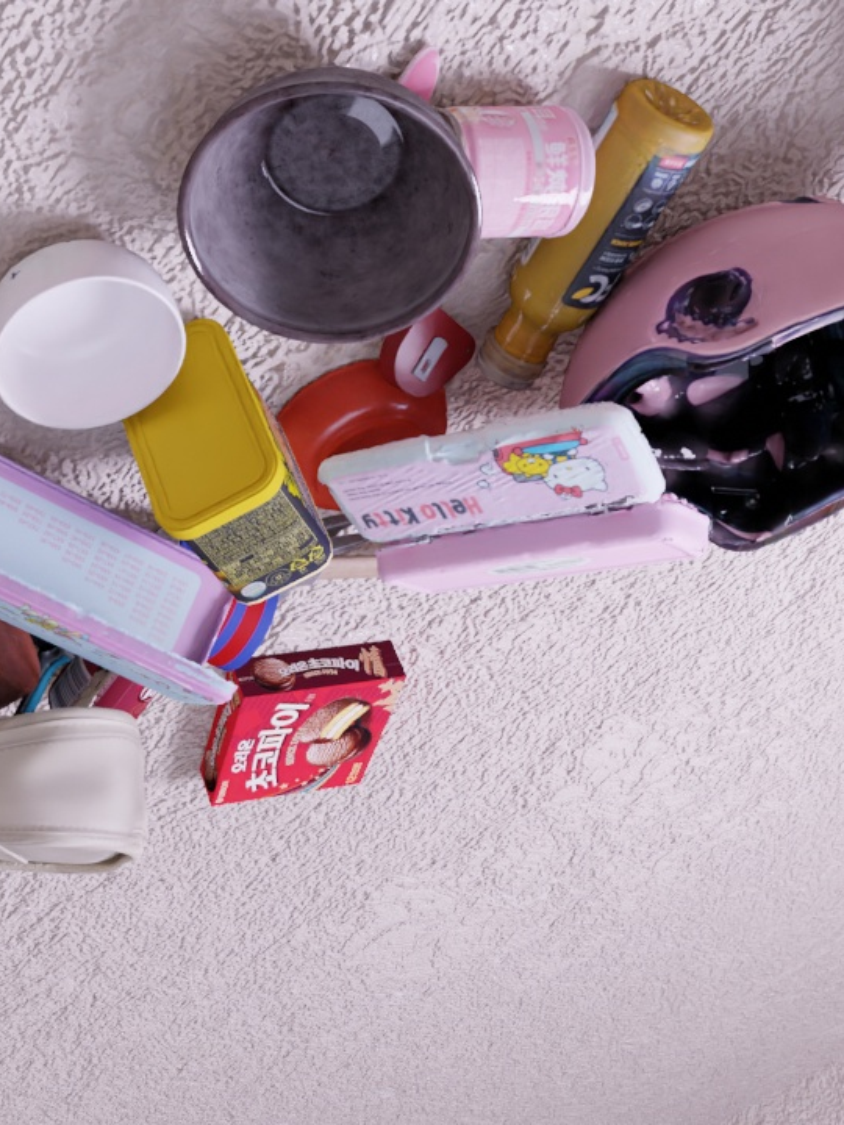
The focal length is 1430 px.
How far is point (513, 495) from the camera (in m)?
0.83
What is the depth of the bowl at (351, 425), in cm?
90.7
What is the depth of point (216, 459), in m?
0.78
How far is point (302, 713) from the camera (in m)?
1.13
